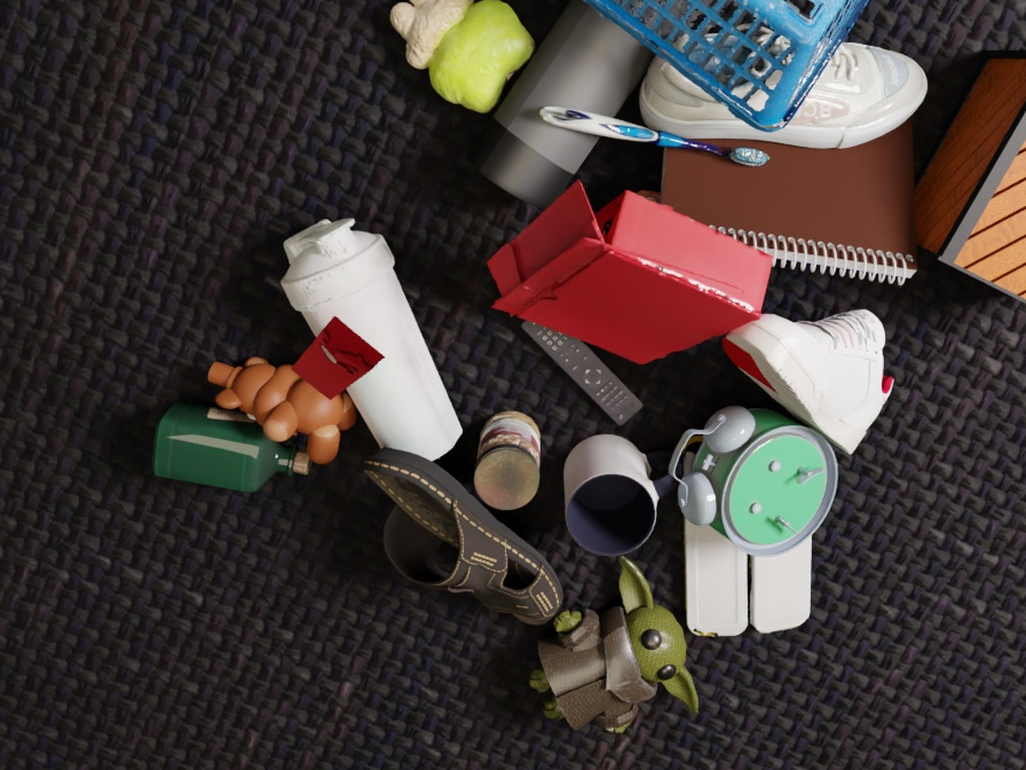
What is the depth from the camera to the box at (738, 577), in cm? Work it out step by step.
Opposite edges: (684, 578), (811, 578)
Physical size across the line of sight ≈ 12.2 cm
Size in the image = 811 - 684 = 127 px
Focal length ≈ 1050 px
Depth = focal length · physical size / size in the image = 1050 · 12.2 / 127 = 100.9 cm
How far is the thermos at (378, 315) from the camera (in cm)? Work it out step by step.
Opposite edges: (318, 222), (437, 460)
Physical size across the line of sight ≈ 23.1 cm
Size in the image = √((437 - 318)² + (460 - 222)²) = 266 px
Depth = focal length · physical size / size in the image = 1050 · 23.1 / 266 = 91.2 cm
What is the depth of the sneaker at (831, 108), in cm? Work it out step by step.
Opposite edges: (640, 96), (926, 96)
Physical size across the line of sight ≈ 22.8 cm
Size in the image = 926 - 640 = 286 px
Depth = focal length · physical size / size in the image = 1050 · 22.8 / 286 = 83.7 cm
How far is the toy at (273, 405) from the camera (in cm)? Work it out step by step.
Opposite edges: (210, 365), (341, 435)
Physical size across the line of sight ≈ 13.1 cm
Size in the image = √((341 - 210)² + (435 - 365)²) = 149 px
Depth = focal length · physical size / size in the image = 1050 · 13.1 / 149 = 92.3 cm
